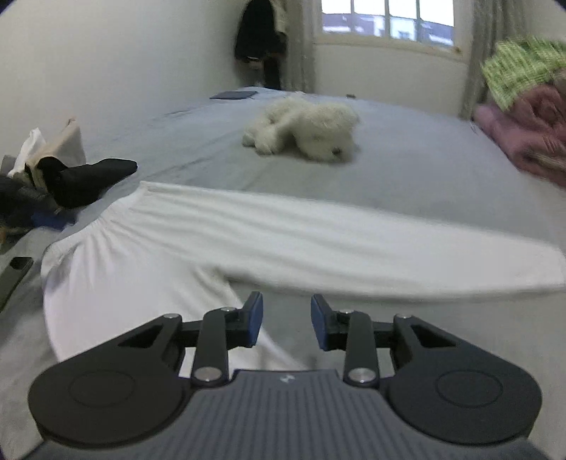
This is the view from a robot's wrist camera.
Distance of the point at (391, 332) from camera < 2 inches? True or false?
false

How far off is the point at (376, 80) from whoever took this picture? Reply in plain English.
It's 78.9 inches away.

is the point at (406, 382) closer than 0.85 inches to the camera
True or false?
false

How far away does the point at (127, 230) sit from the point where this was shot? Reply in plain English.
Roughly 12.2 inches from the viewpoint.

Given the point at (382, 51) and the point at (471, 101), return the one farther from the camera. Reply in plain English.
The point at (382, 51) is farther.

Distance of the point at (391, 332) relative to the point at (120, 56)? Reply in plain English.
Around 75.6 inches, point to point.

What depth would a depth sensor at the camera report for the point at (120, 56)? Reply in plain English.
Roughly 44.3 inches from the viewpoint.

